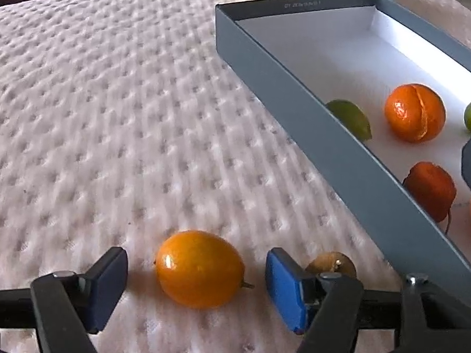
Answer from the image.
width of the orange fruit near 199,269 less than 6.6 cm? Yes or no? Yes.
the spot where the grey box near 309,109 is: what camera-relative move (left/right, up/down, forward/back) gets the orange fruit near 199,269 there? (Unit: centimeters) right by 5.8, up by 6.9 and forward by 5.7
